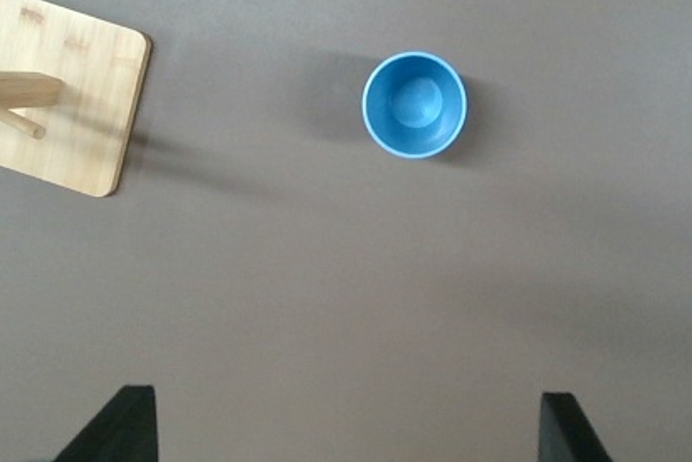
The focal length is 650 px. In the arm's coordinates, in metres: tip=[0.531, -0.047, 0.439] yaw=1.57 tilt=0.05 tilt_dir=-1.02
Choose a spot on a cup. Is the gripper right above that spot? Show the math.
Cup: pixel (417, 105)
Going straight down, the gripper lands at: (401, 193)
Offset right in the picture: about 0.016 m
Offset up in the picture: about 0.081 m
Picture right, in the arm's axes = (cos(yaw), sin(yaw)) = (cos(1.57), sin(1.57)) = (0.001, 1.000)
Picture up, in the arm's axes = (-sin(yaw), cos(yaw)) = (-1.000, 0.001)
Move = offset right * picture right + offset up * picture up = 0.016 * (0.001, 1.000) + 0.081 * (-1.000, 0.001) = (-0.081, 0.016) m
Goal = tip + move = (0.531, -0.047) + (-0.081, 0.016) = (0.450, -0.031) m
Distance to move = sqrt((-0.081)^2 + 0.016^2) = 0.083 m
Lined up (within 0.02 m)? 0.083 >= 0.02, so no
